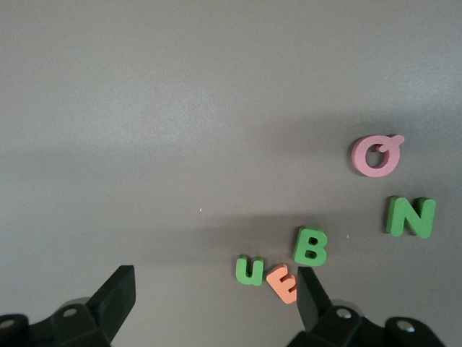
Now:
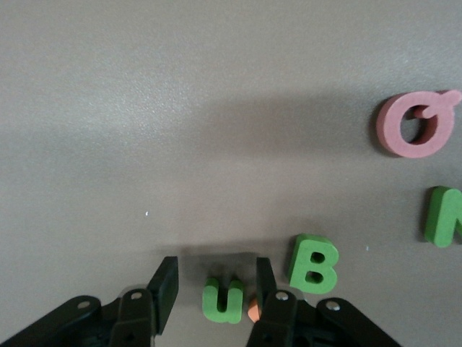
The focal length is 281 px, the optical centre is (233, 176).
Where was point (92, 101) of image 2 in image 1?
[169, 137]
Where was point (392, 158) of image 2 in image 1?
[362, 176]
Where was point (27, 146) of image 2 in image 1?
[126, 164]
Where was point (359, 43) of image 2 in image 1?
[339, 104]
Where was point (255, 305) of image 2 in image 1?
[271, 273]
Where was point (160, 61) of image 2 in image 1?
[213, 114]
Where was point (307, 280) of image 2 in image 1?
[306, 256]
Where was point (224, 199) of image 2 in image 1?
[251, 201]
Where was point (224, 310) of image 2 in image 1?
[250, 275]
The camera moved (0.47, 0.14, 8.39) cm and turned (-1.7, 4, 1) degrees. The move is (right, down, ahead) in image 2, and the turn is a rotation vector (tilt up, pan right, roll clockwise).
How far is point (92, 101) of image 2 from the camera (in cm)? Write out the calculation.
Same point in image 1: (169, 137)
Lens distortion: small
With the camera's turn undone = (169, 137) rotated by (1.7, -4, -1) degrees = (147, 129)
Disparity in x = 147 − 92 = 55 px
Pixels from centre = 147 − 233 = -86 px
Depth = (focal length × move right − pixels from centre × move ahead) ÷ disparity = (281 × 0.47 − (-86) × 8.39) ÷ 55 = (132.07 − (-721.54)) ÷ 55 = 853.61 ÷ 55 = 15.5 cm
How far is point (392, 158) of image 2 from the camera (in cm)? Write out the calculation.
Same point in image 1: (362, 176)
Lens distortion: small
With the camera's turn undone = (362, 176) rotated by (1.7, -4, -1) degrees = (339, 166)
Disparity in x = 339 − 392 = -53 px
Pixels from centre = 339 − 233 = 106 px
Depth = (focal length × move right − pixels from centre × move ahead) ÷ disparity = (281 × 0.47 − 106 × 8.39) ÷ (-53) = (132.07 − 889.34) ÷ (-53) = -757.27 ÷ (-53) = 14.3 cm
